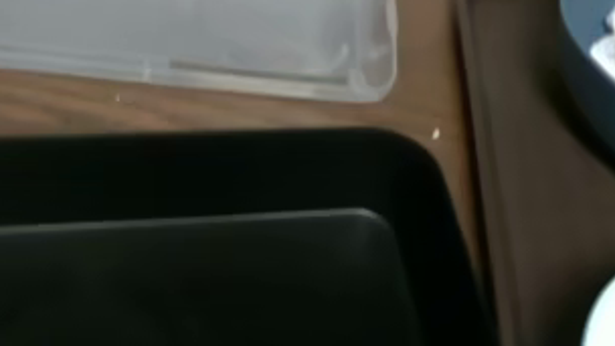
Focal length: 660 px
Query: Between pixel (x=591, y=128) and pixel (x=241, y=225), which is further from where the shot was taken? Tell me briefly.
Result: My answer is pixel (x=591, y=128).
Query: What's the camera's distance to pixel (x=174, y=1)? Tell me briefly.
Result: Roughly 14.0 inches.
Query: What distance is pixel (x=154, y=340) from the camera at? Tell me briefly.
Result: 9.4 inches or so.
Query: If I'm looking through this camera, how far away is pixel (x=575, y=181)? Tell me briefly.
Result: 12.0 inches.
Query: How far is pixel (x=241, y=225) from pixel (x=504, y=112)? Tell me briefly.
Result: About 6.0 inches, straight-line.
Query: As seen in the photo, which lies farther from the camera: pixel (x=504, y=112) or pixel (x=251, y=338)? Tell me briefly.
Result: Pixel (x=504, y=112) is the farther one.
